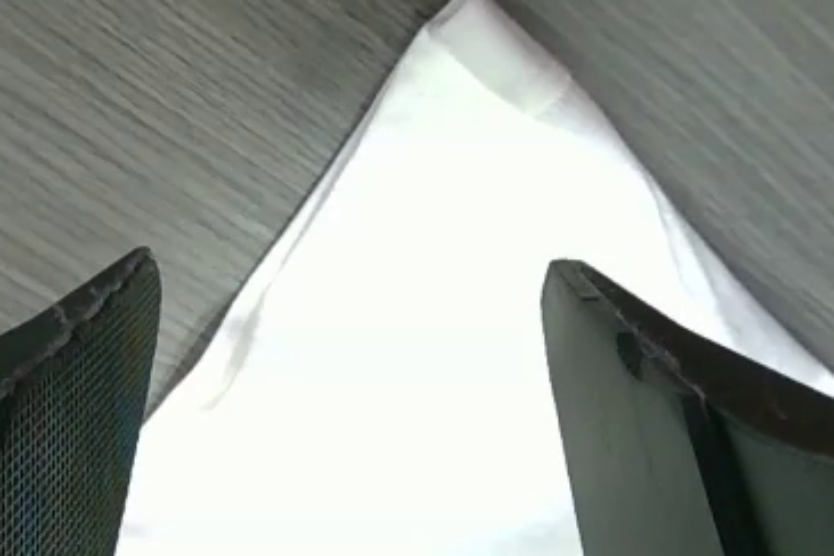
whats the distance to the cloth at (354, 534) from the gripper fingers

113 millimeters.

